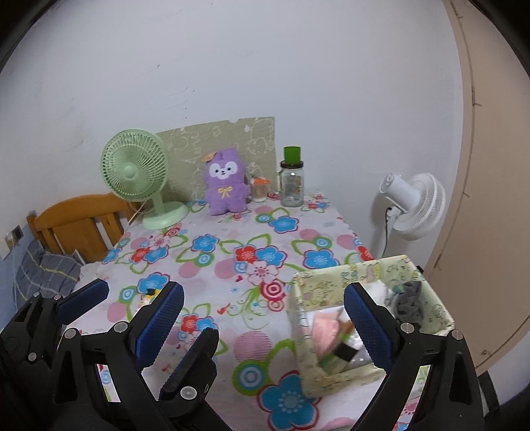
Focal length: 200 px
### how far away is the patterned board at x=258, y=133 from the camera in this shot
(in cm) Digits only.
66.1

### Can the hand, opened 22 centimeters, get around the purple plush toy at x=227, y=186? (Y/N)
Y

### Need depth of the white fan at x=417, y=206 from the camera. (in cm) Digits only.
61.2

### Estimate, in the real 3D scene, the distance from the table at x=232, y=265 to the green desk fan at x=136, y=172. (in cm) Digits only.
35.6

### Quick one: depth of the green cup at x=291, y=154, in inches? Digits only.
22.8

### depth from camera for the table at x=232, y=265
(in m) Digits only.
0.437

